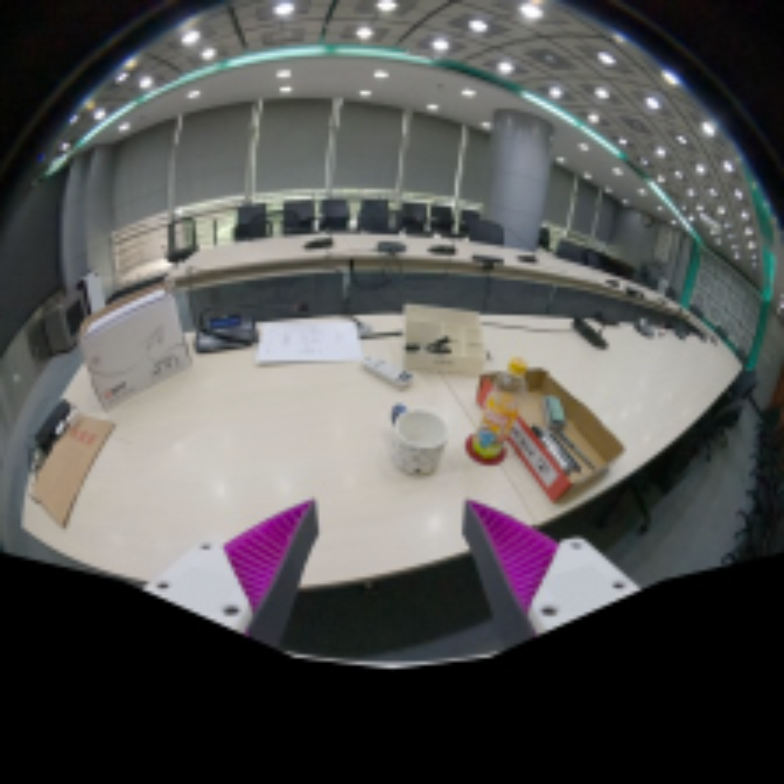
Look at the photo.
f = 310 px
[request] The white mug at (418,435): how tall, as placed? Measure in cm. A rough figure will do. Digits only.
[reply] 8
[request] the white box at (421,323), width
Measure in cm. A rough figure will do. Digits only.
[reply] 22
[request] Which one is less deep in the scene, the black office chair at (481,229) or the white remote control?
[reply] white remote control
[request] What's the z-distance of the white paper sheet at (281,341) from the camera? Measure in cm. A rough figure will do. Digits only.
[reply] 84
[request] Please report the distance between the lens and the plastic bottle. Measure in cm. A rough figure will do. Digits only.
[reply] 50
